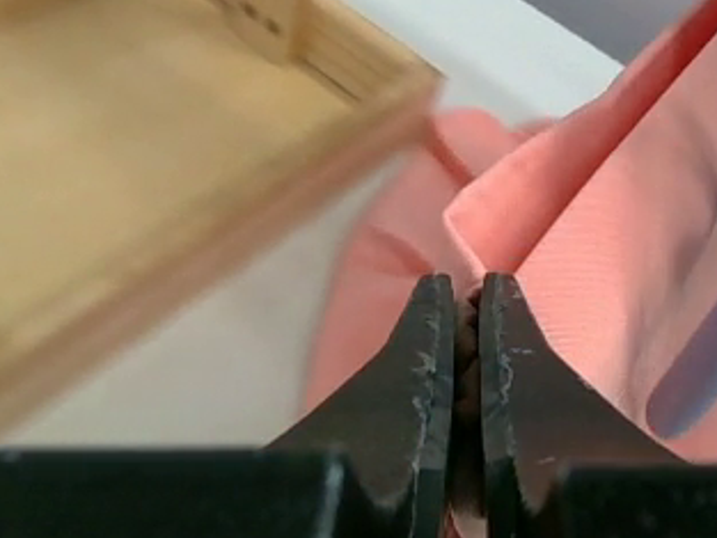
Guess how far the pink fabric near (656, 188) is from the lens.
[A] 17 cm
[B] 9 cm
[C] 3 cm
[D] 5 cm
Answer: A
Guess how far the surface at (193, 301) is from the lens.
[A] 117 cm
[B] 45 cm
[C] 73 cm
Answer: B
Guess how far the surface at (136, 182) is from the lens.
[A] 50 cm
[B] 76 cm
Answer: A
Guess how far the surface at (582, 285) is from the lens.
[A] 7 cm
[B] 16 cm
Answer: B
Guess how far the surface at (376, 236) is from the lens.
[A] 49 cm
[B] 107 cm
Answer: A
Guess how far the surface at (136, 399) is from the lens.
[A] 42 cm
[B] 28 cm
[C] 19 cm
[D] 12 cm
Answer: A
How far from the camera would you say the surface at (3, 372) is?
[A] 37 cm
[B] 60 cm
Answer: A
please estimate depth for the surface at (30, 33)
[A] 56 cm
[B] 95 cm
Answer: A
